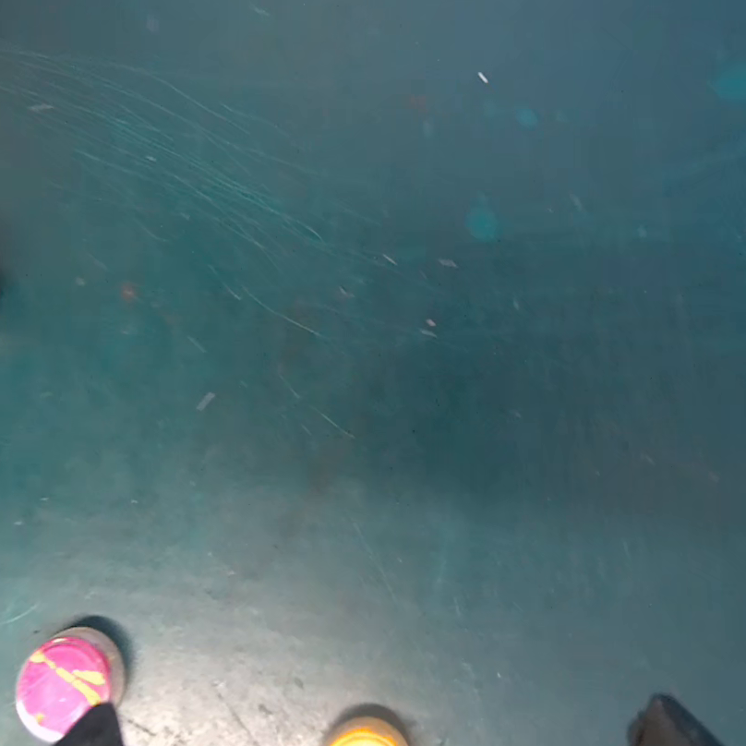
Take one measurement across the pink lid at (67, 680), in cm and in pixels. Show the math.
Real span ~ 3.5 cm
Edges: (18, 715), (104, 654)
Apparent span = sqrt((104 - 18)**2 + (715 - 654)**2) = 105 px
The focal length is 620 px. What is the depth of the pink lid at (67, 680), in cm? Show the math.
Distance = focal length * real span / apparent span = 620 * 3.5 / 105 = 20.7 cm
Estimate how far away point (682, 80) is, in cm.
25.7
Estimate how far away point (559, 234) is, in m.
0.249
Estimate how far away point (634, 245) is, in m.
0.248
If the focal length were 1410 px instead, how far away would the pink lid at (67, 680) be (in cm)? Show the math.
Distance = focal length * real span / apparent span = 1410 * 3.5 / 105 = 47.0 cm
